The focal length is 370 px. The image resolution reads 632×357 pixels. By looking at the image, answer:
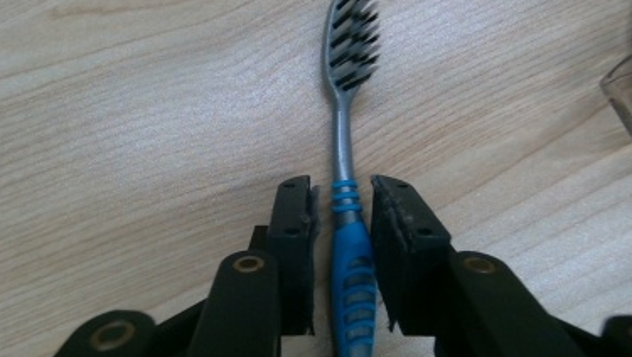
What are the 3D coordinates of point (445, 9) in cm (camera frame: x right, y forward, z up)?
(4.1, 11.9, 5.4)

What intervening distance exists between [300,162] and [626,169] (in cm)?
10.1

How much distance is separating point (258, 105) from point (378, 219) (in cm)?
5.4

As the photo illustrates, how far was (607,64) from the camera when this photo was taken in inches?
4.63

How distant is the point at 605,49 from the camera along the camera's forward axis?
118 mm

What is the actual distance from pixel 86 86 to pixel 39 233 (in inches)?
1.90

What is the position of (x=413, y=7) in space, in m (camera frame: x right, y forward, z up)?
(0.031, 0.119, 0.055)

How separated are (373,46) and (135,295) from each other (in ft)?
0.34

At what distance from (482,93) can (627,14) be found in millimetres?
53

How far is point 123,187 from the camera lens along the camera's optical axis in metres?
0.11

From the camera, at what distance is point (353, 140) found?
0.375 ft

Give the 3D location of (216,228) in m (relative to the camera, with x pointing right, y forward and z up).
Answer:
(-0.030, 0.111, -0.015)

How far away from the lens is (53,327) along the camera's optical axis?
107 millimetres

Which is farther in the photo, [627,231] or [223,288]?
[627,231]

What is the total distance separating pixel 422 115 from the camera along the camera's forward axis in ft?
0.38

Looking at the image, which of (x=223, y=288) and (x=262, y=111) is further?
(x=262, y=111)

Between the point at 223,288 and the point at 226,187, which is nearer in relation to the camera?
the point at 223,288

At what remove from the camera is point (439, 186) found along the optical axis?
11.3 centimetres

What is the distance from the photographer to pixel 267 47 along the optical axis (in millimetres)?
117

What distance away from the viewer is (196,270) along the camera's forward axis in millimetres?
110

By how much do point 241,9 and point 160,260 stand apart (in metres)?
0.08
